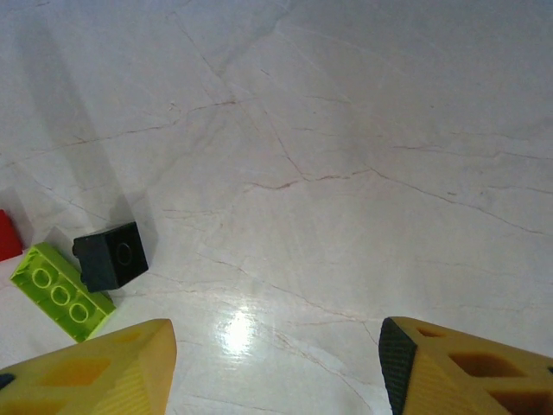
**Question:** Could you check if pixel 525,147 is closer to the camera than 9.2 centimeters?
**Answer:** nope

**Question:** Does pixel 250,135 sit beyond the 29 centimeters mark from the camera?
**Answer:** nope

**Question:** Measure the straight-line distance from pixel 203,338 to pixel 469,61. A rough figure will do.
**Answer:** about 21 centimeters

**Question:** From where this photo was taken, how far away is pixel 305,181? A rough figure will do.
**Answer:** about 19 centimeters

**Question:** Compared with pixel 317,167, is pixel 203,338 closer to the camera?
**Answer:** nope

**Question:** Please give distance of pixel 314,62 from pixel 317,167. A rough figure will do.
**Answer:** about 5 centimeters

